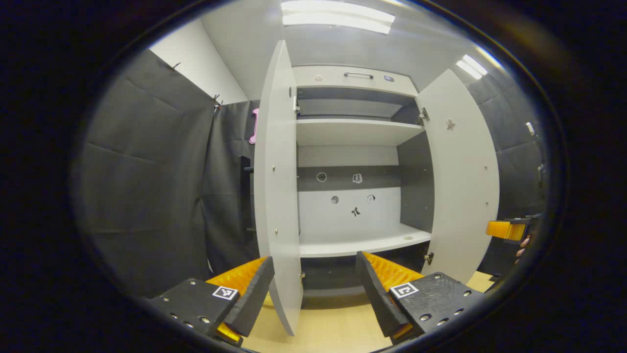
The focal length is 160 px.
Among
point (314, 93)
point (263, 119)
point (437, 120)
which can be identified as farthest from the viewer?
point (314, 93)

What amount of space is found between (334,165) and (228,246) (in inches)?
14.78

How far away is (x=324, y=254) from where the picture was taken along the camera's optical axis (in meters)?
0.173

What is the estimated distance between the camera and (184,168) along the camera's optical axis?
1.043ft

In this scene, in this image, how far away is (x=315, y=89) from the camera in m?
0.191

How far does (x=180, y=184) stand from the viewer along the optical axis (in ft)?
1.003

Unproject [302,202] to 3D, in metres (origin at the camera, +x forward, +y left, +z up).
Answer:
(0.276, 0.017, -0.049)

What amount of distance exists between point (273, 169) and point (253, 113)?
1.334ft

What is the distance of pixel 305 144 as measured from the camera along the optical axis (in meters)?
0.263

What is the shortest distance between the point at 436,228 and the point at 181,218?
0.538 metres

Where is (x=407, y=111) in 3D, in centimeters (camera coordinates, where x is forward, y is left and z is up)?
(21.0, -16.4, 13.2)

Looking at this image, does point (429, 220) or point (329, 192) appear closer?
point (429, 220)

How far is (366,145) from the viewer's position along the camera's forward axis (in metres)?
0.274

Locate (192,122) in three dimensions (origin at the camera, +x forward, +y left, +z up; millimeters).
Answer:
(347, 370, 196)

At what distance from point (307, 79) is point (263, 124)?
0.164 metres

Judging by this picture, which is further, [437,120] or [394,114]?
[394,114]

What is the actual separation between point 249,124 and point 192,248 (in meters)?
0.443

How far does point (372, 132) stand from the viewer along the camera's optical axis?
0.676 ft

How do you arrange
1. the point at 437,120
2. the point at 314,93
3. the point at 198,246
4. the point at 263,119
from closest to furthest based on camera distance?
the point at 263,119, the point at 437,120, the point at 314,93, the point at 198,246

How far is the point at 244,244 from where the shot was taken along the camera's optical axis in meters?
0.361

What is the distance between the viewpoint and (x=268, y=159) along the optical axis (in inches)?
3.22

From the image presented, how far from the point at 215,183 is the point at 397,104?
0.466m

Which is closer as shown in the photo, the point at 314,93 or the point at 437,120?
the point at 437,120
